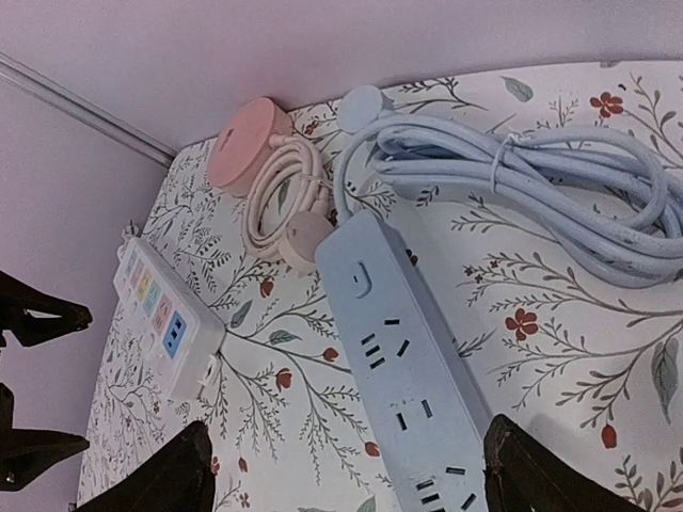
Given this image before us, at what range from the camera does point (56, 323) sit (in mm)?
197

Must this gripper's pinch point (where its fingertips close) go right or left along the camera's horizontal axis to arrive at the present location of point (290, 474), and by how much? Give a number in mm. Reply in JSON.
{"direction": "left", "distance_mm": 33}

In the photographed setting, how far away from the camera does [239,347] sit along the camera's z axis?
26.7cm

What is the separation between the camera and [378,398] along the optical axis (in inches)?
5.84

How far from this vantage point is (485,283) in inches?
6.51

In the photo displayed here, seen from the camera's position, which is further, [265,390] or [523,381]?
[265,390]

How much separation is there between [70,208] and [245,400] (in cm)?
48.9

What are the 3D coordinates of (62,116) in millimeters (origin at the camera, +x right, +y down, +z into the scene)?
(-465, -227, 450)

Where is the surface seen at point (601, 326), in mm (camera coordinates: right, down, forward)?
(107, 30, 123)

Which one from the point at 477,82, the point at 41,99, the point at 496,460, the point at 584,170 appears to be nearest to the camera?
the point at 496,460

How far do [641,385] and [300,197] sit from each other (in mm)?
223

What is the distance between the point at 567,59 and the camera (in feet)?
0.561

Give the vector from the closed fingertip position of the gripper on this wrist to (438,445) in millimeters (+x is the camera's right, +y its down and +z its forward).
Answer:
(35, 21, 31)

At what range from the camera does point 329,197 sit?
25.7 centimetres

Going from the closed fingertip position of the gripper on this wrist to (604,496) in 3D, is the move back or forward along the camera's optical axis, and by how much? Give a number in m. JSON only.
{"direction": "back", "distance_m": 0.046}

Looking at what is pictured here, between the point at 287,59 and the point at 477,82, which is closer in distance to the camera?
the point at 477,82

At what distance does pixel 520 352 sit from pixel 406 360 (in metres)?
0.051

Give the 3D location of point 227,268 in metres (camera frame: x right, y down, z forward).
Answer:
(-0.103, 0.013, 0.316)

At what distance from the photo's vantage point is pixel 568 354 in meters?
0.129

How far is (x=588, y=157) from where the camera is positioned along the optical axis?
136 millimetres

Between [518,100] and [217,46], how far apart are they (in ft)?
0.819

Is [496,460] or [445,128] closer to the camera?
[496,460]

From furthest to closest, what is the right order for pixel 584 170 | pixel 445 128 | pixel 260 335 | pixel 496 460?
pixel 260 335
pixel 445 128
pixel 584 170
pixel 496 460

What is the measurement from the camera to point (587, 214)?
0.392ft

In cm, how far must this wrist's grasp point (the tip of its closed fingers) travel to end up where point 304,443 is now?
12.3

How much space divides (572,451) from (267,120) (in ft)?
1.066

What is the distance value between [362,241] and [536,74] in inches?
5.86
